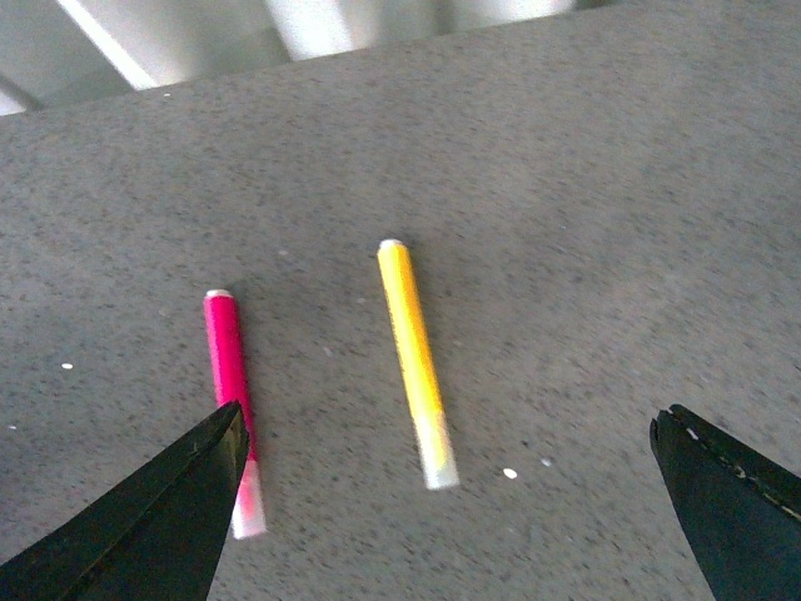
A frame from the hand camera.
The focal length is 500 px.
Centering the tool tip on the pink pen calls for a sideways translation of 4.4in to the left.
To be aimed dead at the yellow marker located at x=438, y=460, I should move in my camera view down.
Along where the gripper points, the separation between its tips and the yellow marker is 3.9in.
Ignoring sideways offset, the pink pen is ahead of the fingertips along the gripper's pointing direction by 6.7in.
